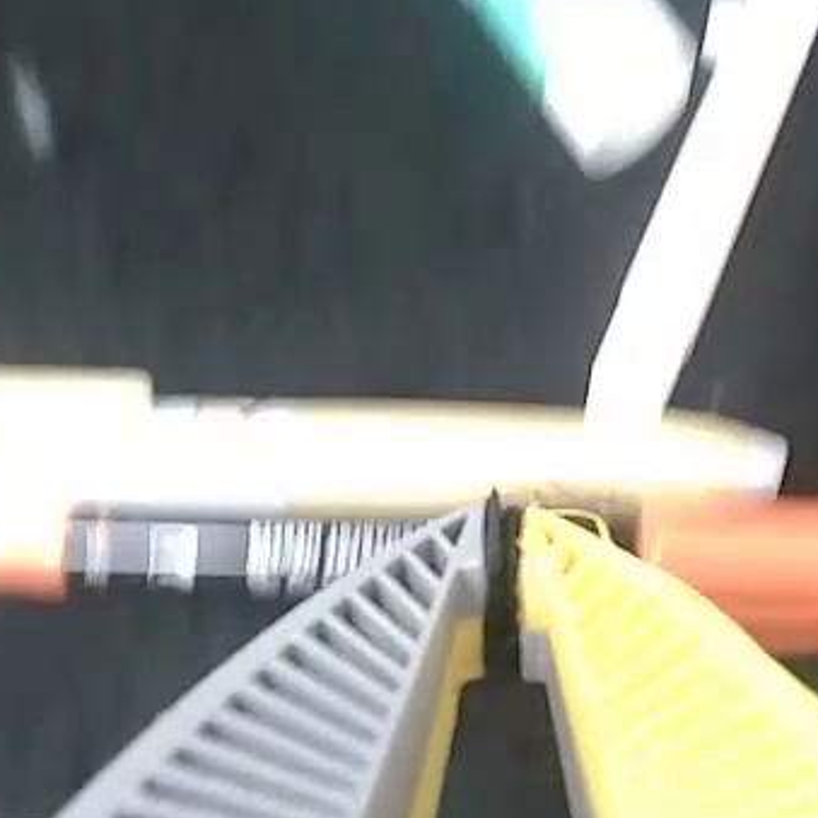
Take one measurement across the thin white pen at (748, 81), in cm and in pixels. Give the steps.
Physical span ≈ 1.5 cm
Opposite edges: (704, 64), (791, 99)
Apparent span = √((791 - 704)² + (99 - 64)²) = 94 px
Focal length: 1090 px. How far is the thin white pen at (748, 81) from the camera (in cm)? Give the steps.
Distance from the camera = focal length × physical span / apparent span = 1090 × 1.5 / 94 = 17.4 cm
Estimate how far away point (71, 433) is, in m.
0.147
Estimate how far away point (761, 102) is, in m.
0.179
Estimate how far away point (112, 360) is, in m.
0.158
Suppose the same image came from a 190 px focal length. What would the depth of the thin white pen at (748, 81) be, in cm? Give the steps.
Distance from the camera = focal length × physical span / apparent span = 190 × 1.5 / 94 = 3.0 cm
